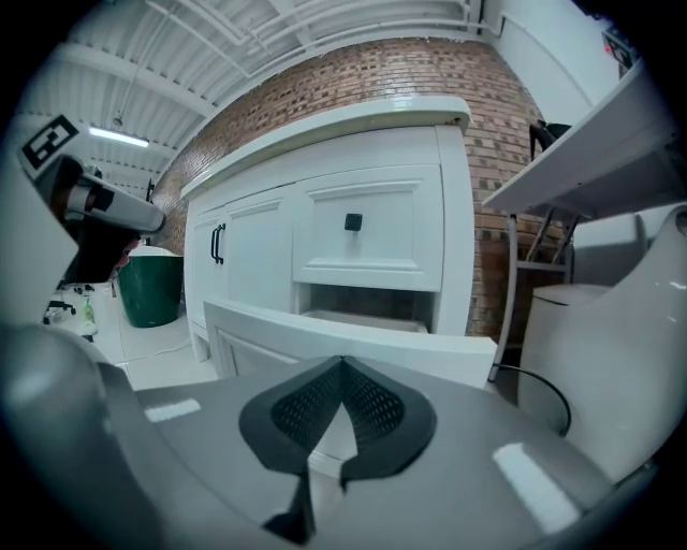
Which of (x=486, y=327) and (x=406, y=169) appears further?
(x=486, y=327)

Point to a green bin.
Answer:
(150, 288)

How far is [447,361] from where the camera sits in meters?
0.097

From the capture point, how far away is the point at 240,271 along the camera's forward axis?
394mm

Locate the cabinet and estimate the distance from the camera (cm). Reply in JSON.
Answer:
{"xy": [259, 268], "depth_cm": 36.8}

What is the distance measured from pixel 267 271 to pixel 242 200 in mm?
230

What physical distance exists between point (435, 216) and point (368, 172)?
0.465ft

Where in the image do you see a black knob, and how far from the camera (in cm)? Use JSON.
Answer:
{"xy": [351, 222], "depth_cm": 26.9}

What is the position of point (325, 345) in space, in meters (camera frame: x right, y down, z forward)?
(-0.015, 0.052, 0.114)

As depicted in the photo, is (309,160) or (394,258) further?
(309,160)

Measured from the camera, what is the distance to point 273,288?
354 millimetres

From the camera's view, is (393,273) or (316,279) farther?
(316,279)

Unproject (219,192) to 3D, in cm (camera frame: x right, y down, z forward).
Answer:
(-42.4, -27.7, 43.1)

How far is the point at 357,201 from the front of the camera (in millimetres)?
278

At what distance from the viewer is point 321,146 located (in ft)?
0.982

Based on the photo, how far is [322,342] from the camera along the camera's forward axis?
0.115 metres

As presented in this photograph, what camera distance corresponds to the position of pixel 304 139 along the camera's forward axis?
0.957 ft

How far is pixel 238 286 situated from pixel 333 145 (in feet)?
1.383

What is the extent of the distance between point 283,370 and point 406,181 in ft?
0.998

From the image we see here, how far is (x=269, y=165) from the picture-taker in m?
0.350

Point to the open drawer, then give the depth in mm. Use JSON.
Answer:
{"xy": [302, 336], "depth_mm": 119}
